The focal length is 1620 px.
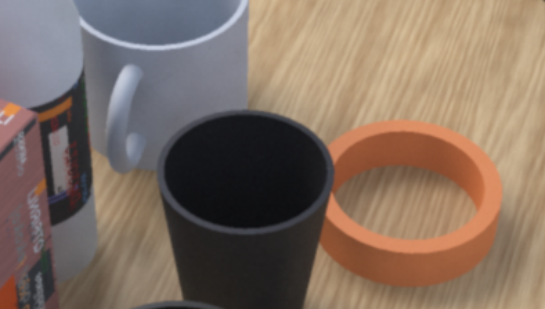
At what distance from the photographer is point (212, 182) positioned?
741 millimetres

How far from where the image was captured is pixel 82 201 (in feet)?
2.476

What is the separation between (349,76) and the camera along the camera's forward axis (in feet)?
2.919

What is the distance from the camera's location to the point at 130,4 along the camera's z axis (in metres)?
0.866

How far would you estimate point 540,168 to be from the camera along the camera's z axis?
84.1 centimetres

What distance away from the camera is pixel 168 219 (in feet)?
2.292

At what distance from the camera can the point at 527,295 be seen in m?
0.777

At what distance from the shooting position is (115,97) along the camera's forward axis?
771 mm
